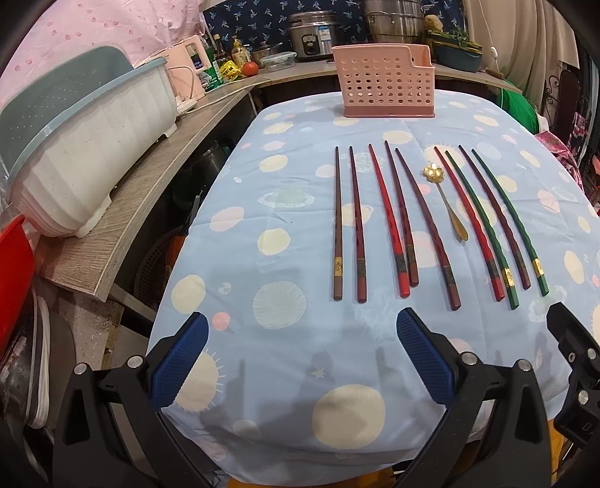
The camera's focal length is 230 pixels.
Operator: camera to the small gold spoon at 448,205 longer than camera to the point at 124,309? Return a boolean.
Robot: False
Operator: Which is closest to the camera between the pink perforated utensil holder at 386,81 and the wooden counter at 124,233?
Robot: The wooden counter.
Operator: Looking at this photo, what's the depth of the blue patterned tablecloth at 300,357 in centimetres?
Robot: Around 16.3 cm.
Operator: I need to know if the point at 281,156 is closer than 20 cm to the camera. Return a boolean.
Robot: False
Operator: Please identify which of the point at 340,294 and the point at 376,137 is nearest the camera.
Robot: The point at 340,294.
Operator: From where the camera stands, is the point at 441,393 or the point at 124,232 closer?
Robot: The point at 441,393.
